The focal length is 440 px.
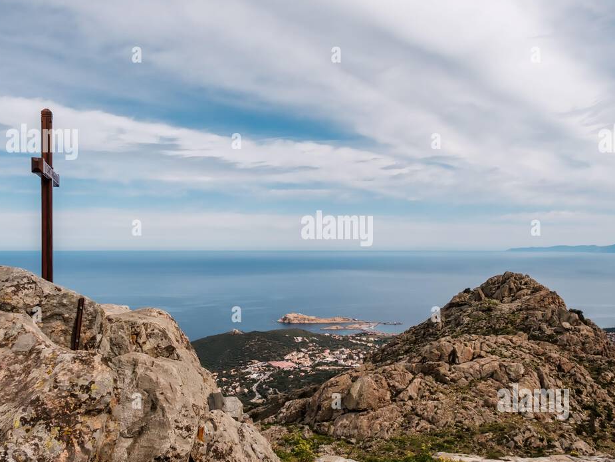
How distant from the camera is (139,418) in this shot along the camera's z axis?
357 inches

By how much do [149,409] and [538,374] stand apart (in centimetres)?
2712

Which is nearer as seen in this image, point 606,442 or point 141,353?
point 141,353

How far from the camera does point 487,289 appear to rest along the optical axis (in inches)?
1649

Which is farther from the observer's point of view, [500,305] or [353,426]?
[500,305]

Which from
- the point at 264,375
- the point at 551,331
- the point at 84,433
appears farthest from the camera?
the point at 264,375

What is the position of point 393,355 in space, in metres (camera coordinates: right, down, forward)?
(7.22, 10.48, 35.55)

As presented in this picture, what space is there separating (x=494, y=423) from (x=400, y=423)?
5.39 m

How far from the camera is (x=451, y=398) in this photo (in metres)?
25.4

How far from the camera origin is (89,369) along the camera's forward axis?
8.01 meters

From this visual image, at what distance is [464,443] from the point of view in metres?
21.5

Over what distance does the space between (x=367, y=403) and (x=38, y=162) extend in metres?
20.5

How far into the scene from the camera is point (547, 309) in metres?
35.4

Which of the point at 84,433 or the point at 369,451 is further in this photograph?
the point at 369,451

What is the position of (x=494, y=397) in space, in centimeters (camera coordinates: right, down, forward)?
(1159, 1029, 2572)

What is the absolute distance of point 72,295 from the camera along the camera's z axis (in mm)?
10690

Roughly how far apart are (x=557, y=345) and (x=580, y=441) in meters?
10.8

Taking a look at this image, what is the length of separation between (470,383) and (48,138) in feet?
84.0

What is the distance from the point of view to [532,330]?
109ft

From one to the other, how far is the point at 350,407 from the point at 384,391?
2358mm

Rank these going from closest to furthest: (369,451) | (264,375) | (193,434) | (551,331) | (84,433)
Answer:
1. (84,433)
2. (193,434)
3. (369,451)
4. (551,331)
5. (264,375)

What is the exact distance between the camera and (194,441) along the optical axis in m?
9.38

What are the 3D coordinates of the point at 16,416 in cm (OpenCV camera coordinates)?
(-468, 301, 722)
